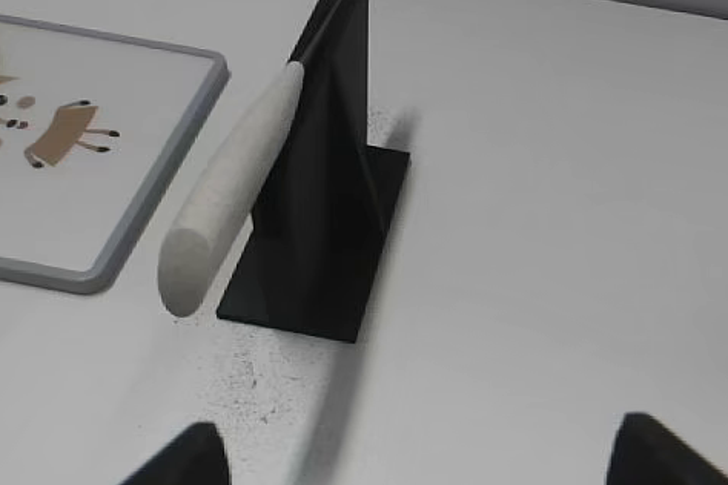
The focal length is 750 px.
Judged by distance to the camera, the handle versus the black stand at (324, 209) is closer.
To reach the horizontal middle of the picture, the handle must slide right.
The side of the image the handle must move toward to reach the black stand at (324, 209) is the right.
